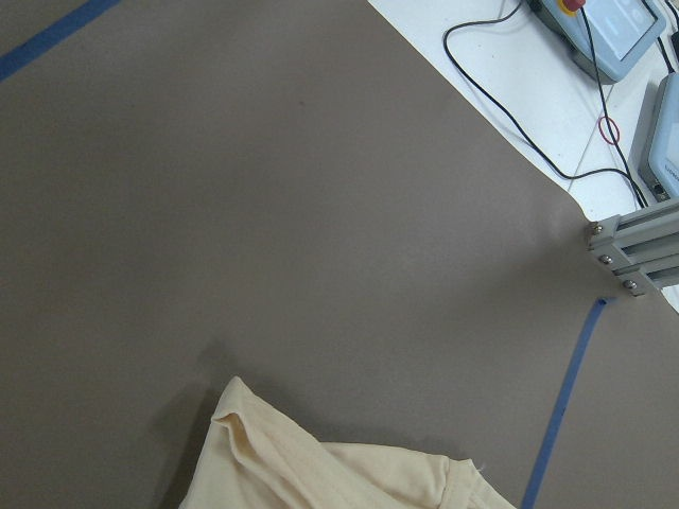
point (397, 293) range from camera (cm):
32
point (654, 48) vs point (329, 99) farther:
point (654, 48)
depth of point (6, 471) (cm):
21
